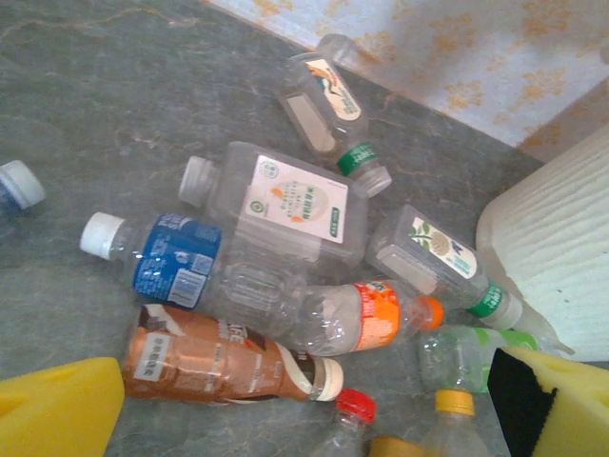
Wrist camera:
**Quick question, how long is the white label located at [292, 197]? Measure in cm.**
Best guess, 8.6 centimeters.

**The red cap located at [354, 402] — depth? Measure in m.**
Roughly 0.279 meters from the viewpoint.

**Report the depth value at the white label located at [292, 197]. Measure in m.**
0.320 meters from the camera.

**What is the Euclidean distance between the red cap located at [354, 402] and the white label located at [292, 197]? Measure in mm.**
Roughly 169 millimeters in a straight line.

